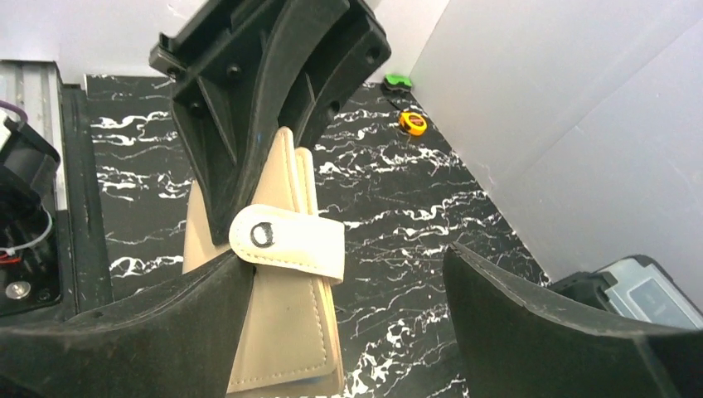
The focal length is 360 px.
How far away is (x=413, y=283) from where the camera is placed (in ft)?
1.892

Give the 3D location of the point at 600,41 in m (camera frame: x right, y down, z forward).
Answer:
(0.396, -0.258, 0.567)

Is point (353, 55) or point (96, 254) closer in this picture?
point (353, 55)

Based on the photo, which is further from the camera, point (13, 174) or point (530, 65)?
point (530, 65)

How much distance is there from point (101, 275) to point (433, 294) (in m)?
0.462

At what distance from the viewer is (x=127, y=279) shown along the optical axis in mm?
429

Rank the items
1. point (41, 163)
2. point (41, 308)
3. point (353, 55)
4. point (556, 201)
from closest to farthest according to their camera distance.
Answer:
point (353, 55) → point (41, 163) → point (41, 308) → point (556, 201)

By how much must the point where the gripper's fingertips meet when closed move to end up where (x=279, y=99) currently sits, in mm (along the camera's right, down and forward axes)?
(-30, -64, 9)

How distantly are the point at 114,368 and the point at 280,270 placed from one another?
7.6cm

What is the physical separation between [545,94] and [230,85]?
25.54 inches

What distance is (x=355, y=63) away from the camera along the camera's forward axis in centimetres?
17.4

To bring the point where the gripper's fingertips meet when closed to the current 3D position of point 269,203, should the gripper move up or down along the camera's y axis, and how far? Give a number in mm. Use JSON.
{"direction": "up", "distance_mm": 19}

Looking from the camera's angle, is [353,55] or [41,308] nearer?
[353,55]

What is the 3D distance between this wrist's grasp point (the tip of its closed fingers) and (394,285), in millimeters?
431

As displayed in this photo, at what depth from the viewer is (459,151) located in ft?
2.773

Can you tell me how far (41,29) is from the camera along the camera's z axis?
1.738ft

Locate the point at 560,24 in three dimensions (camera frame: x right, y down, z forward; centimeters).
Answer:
(35.8, -30.6, 61.1)

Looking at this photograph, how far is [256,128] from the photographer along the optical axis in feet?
0.506

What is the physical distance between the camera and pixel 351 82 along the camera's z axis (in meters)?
0.180

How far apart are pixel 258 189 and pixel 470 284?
0.096m

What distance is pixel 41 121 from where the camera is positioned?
517 mm

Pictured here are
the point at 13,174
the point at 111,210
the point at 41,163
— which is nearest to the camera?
the point at 13,174

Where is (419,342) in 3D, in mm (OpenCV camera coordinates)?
(96, 200, 516)

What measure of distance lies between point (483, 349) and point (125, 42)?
0.710 m

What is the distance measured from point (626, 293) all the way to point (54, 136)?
0.780 meters

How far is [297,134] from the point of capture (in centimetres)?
16.9

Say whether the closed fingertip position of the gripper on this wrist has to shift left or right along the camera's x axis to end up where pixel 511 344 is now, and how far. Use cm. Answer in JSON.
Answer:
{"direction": "right", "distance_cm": 4.0}
